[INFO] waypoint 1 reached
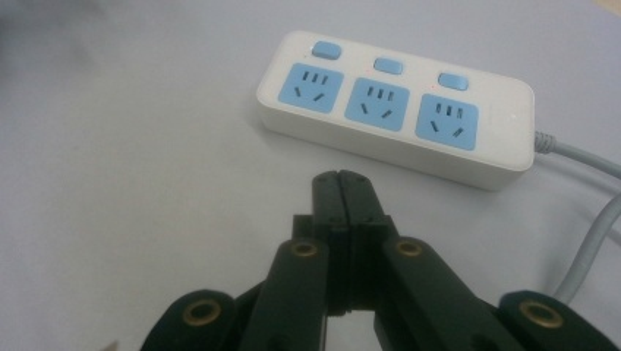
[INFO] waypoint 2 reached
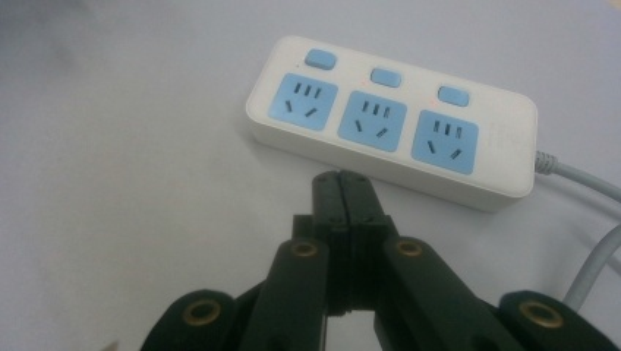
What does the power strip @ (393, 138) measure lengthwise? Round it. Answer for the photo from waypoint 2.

Probably 0.16 m.

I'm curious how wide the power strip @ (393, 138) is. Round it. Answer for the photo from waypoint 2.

I'd estimate 0.07 m.

